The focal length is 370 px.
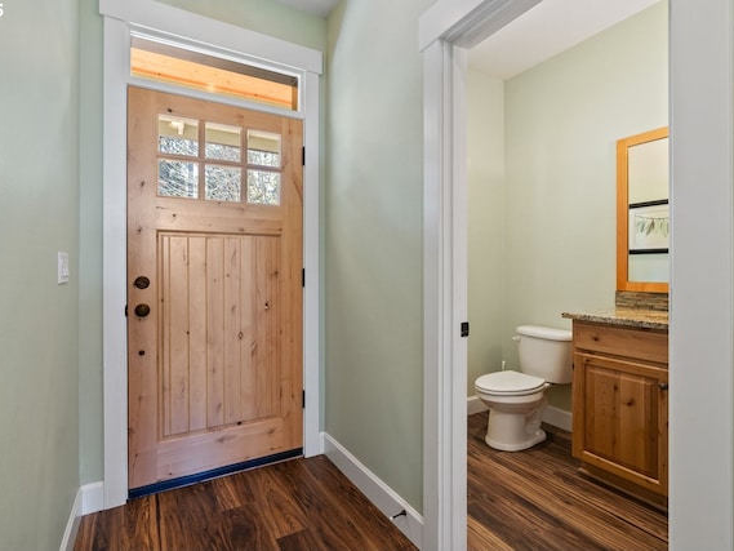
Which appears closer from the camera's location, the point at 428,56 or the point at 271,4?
the point at 428,56

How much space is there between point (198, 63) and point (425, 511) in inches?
100

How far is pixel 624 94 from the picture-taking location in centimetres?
242

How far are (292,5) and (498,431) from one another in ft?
9.89

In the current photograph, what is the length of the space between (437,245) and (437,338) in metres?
0.36

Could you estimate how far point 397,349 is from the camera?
1738 millimetres

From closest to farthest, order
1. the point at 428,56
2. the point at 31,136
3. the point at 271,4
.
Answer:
1. the point at 31,136
2. the point at 428,56
3. the point at 271,4

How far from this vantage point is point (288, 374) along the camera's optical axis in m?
2.31

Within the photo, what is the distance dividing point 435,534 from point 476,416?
1711 millimetres

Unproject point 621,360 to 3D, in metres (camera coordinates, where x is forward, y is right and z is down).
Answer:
(1.93, 1.29, 0.43)

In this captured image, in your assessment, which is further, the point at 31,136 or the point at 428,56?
the point at 428,56

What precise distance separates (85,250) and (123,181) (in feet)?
1.26

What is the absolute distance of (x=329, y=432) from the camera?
235 cm

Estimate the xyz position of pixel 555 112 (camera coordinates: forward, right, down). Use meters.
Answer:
(2.83, 1.40, -1.21)

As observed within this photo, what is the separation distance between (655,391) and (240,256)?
222 cm

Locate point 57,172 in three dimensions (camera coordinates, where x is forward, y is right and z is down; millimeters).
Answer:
(1334, -1130, -376)

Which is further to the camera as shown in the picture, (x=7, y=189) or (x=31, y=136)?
(x=31, y=136)

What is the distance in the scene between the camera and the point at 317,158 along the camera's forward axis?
2389 mm

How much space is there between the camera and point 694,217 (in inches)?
32.2

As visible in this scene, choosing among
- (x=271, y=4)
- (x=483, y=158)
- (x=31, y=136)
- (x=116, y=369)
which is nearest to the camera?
(x=31, y=136)

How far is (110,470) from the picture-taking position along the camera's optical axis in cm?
181

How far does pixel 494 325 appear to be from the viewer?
3.17m

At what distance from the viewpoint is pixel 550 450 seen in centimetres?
247
